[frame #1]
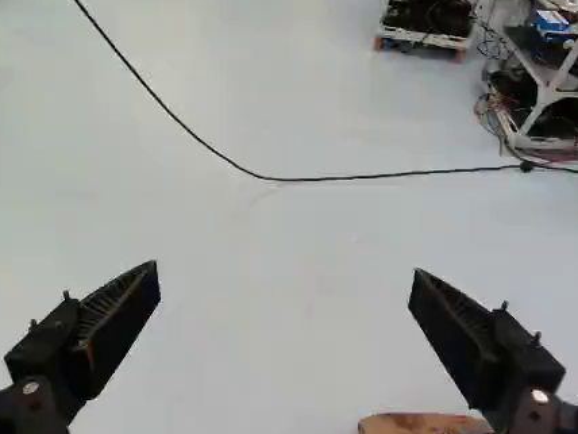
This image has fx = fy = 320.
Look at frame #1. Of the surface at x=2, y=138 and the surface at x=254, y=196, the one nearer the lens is the surface at x=254, y=196.
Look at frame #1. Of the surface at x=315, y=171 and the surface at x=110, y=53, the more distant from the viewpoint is the surface at x=110, y=53.
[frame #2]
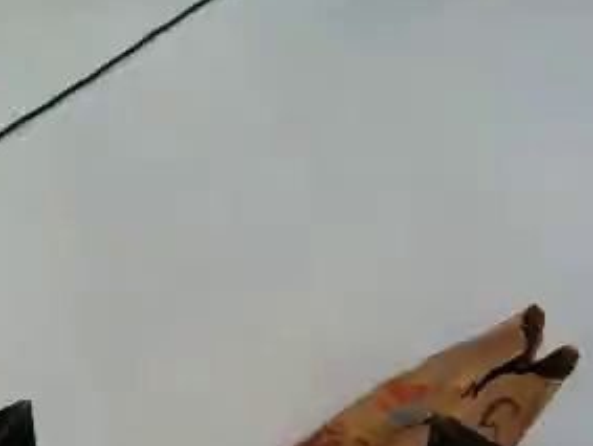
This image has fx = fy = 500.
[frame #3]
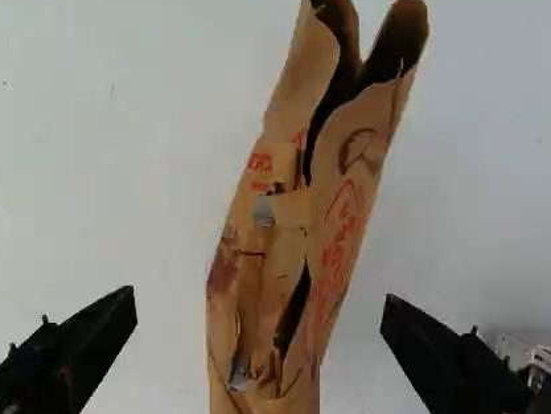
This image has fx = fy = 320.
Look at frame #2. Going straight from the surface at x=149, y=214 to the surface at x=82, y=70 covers 0.4 metres.
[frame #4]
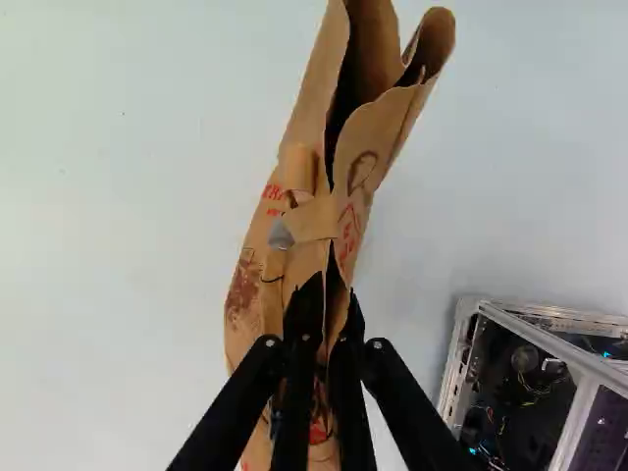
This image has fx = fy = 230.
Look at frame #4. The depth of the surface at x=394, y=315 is 0.6 metres.
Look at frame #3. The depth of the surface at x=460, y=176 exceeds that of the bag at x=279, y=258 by 0.3 metres.
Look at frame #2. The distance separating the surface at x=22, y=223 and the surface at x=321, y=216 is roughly 0.6 metres.
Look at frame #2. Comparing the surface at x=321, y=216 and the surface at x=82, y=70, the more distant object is the surface at x=82, y=70.
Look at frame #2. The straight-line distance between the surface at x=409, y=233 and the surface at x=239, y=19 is 0.6 metres.
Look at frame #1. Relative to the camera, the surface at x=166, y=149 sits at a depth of 1.5 metres.
